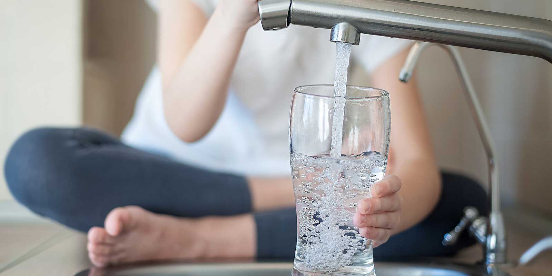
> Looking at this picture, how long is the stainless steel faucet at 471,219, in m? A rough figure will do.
0.24 metres, roughly.
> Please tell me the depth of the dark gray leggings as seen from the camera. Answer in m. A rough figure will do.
0.94 metres.
